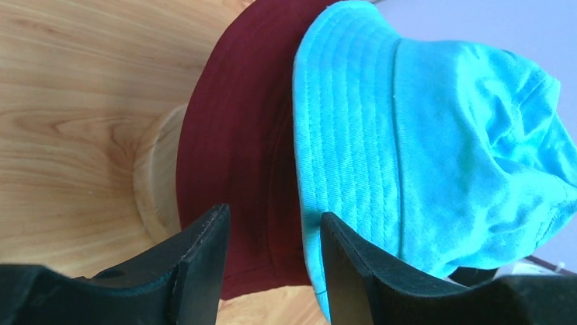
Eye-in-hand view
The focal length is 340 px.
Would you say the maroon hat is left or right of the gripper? Left!
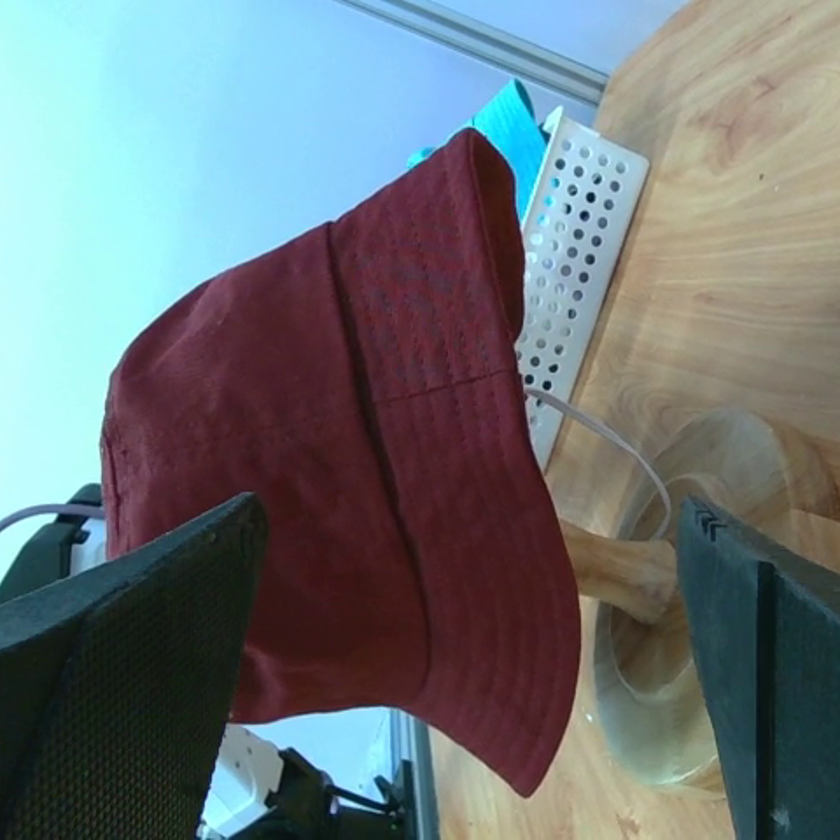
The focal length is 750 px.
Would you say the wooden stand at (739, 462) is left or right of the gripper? Right!
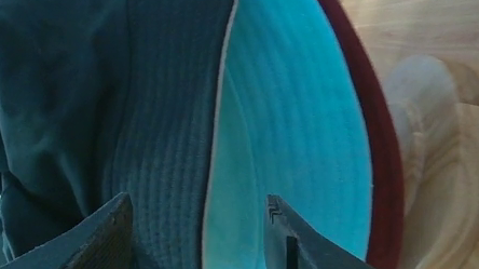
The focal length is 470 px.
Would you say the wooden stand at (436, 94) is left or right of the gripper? Right!
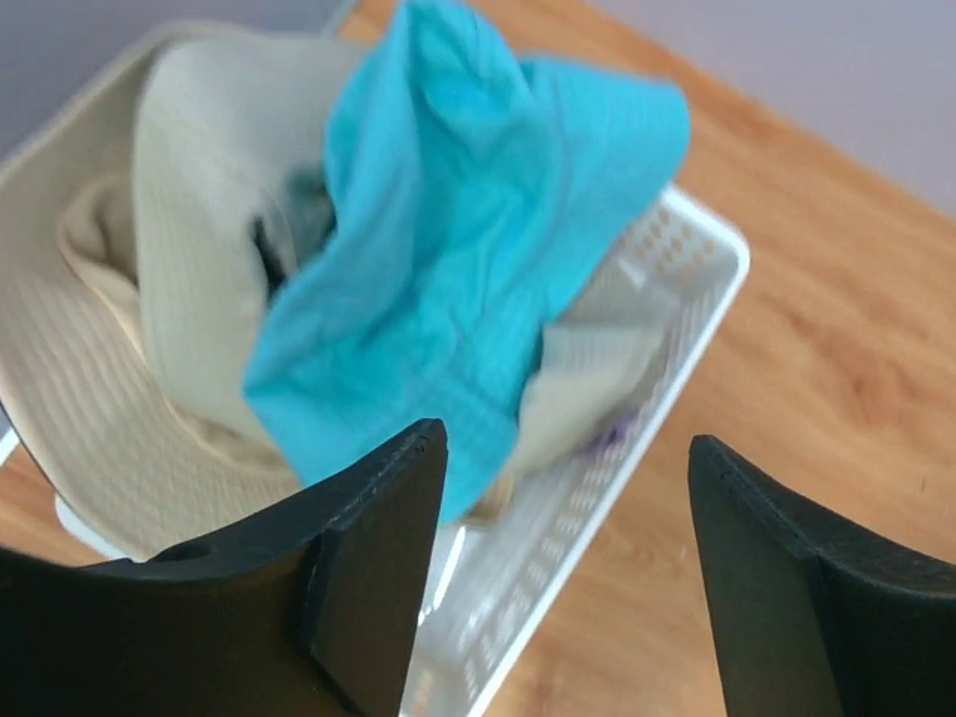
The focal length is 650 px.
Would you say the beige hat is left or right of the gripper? Left!
